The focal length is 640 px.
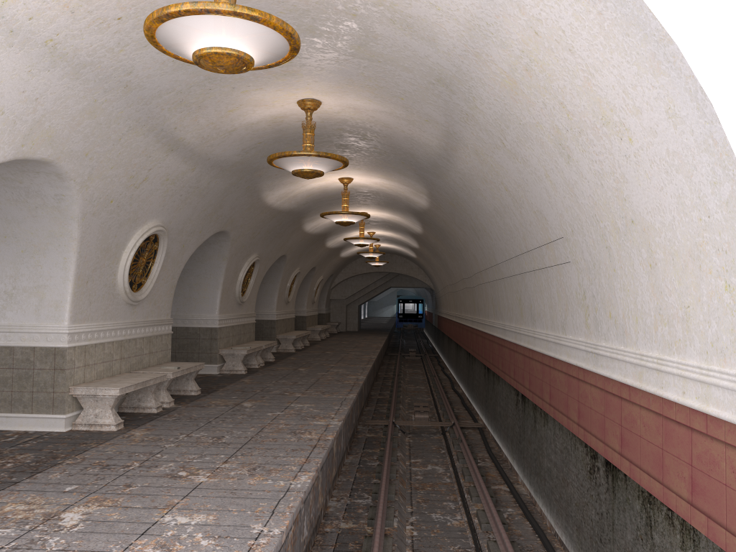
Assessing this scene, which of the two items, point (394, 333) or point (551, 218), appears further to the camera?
point (394, 333)

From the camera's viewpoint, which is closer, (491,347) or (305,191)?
(491,347)

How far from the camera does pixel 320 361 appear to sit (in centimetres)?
1659

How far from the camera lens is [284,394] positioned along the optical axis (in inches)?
417

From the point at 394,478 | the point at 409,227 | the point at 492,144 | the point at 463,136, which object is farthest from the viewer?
the point at 409,227

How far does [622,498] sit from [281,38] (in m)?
4.33

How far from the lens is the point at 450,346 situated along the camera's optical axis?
24.6 m

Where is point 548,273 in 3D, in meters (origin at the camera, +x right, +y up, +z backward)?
(1.97, 0.03, -6.98)

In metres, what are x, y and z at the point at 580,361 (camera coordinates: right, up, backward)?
(1.98, -0.80, -5.96)

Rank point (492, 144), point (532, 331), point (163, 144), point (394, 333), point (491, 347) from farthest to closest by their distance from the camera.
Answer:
point (394, 333), point (491, 347), point (532, 331), point (163, 144), point (492, 144)

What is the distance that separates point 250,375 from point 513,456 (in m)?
5.68

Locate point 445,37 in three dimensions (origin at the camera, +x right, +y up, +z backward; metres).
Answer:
(0.60, 1.86, -4.95)

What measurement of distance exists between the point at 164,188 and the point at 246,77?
2.45 m

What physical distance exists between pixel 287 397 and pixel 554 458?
14.6 feet

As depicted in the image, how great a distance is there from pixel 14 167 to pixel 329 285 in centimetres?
2491

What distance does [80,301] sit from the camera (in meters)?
7.69

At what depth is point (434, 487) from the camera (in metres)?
9.31

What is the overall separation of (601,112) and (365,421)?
35.3 ft

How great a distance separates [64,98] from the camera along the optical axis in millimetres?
5593

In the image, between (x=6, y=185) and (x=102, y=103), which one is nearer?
(x=102, y=103)

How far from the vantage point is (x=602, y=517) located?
5608mm

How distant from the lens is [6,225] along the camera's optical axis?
23.6 feet

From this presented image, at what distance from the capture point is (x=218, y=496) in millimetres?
5029
